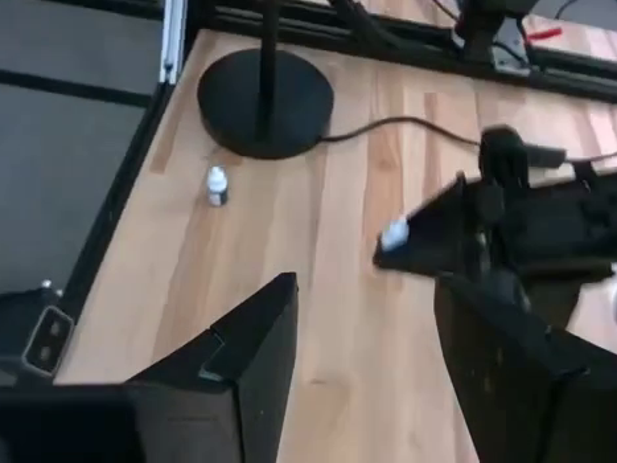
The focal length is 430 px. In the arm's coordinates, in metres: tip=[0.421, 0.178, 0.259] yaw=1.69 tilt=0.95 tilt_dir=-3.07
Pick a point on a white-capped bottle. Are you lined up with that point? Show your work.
White-capped bottle: pixel (218, 180)
Spot straight below the gripper: (323, 436)
Error right in the picture ≈ -0.103 m
Error up in the picture ≈ 0.206 m
Picture right, in the arm's axes = (cos(yaw), sin(yaw)) = (cos(1.69), sin(1.69)) = (-0.119, 0.993)
Picture up, in the arm's axes = (-sin(yaw), cos(yaw)) = (-0.993, -0.119)
Move = error right × picture right + error up × picture up = -0.103 × (-0.119, 0.993) + 0.206 × (-0.993, -0.119) = (-0.192, -0.127) m
Goal = tip + move = (0.421, 0.178) + (-0.192, -0.127) = (0.229, 0.051) m
Length of the move = √((-0.192)² + (-0.127)²) = 0.230 m
Lined up (within 0.02 m)? 0.230 ≥ 0.02, so no
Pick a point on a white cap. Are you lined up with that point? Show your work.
White cap: pixel (394, 237)
Spot straight below the gripper: (323, 436)
Error right in the picture ≈ 0.042 m
Error up in the picture ≈ 0.114 m
Picture right, in the arm's axes = (cos(yaw), sin(yaw)) = (cos(1.69), sin(1.69)) = (-0.119, 0.993)
Picture up, in the arm's axes = (-sin(yaw), cos(yaw)) = (-0.993, -0.119)
Move = error right × picture right + error up × picture up = 0.042 × (-0.119, 0.993) + 0.114 × (-0.993, -0.119) = (-0.118, 0.028) m
Goal = tip + move = (0.421, 0.178) + (-0.118, 0.028) = (0.303, 0.206) m
Length of the move = √((-0.118)² + 0.028²) = 0.121 m
Lined up (within 0.02 m)? 0.121 ≥ 0.02, so no
